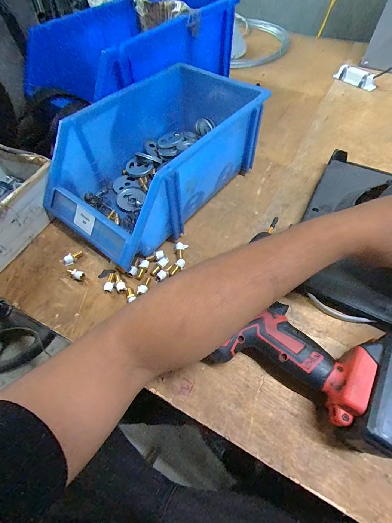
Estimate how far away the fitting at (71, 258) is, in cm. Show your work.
Endpoints: (63, 264), (81, 251)
Actual span ≈ 3.4 cm
Span in the image = √((81 − 63)² + (264 − 251)²) = 22 px
Focal length ≈ 250 px
Depth = focal length × actual span ÷ span in the image = 250 × 3.4 ÷ 22 = 38.6 cm
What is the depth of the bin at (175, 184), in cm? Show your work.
Endpoints: (98, 251), (267, 89)
Actual span ≈ 37.3 cm
Span in the image = √((267 − 98)² + (251 − 89)²) = 234 px
Depth = focal length × actual span ÷ span in the image = 250 × 37.3 ÷ 234 = 39.9 cm
